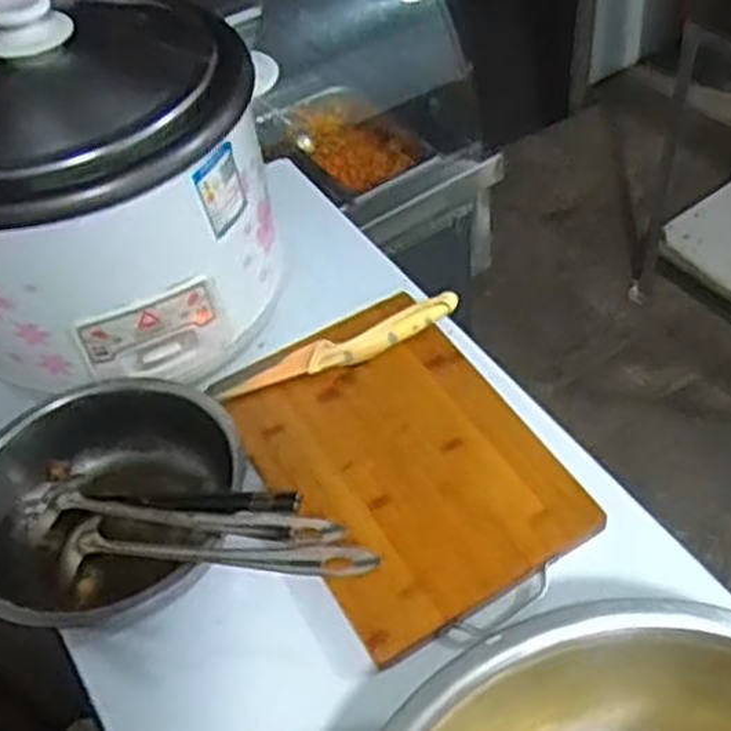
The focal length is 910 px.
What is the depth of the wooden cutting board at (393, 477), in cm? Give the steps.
Endpoints: (303, 376), (458, 622)
Actual size ≈ 23.5 cm
Size in pixels = √((458 − 303)² + (622 − 376)²) = 291 px
Depth = focal length × actual size / size in pixels = 910 × 23.5 / 291 = 73.5 cm
